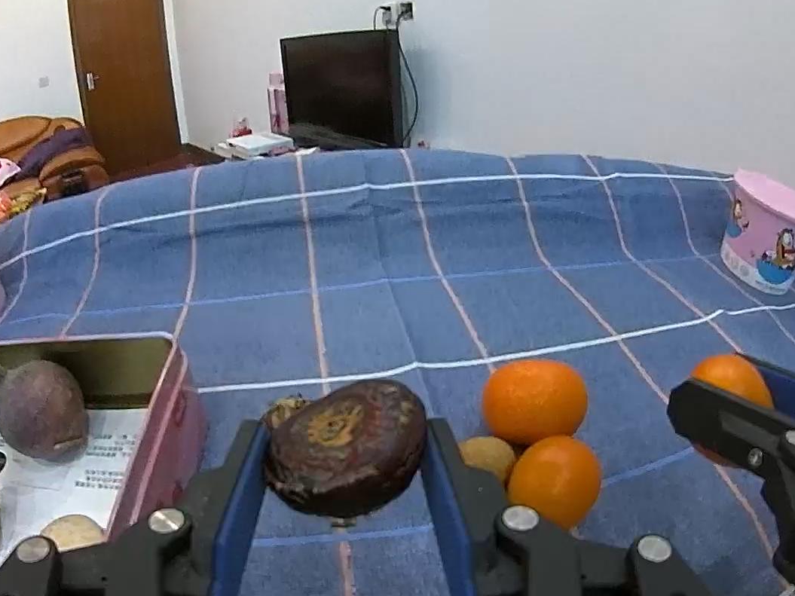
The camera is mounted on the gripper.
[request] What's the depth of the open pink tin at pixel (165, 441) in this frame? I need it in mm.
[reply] Roughly 159mm.
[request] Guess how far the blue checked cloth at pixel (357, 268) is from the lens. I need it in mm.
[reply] I'd say 327mm.
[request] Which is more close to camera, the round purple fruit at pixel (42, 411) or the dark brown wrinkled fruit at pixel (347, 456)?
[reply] The dark brown wrinkled fruit, it seems.
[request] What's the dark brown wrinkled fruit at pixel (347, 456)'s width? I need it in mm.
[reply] Somewhere near 40mm.
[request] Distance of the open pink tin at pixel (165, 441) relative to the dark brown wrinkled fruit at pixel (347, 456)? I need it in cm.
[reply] My estimate is 9cm.
